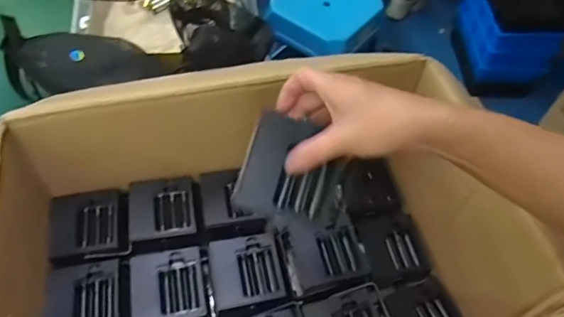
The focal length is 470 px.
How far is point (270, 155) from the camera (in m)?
0.393
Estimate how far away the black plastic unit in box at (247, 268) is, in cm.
56.1
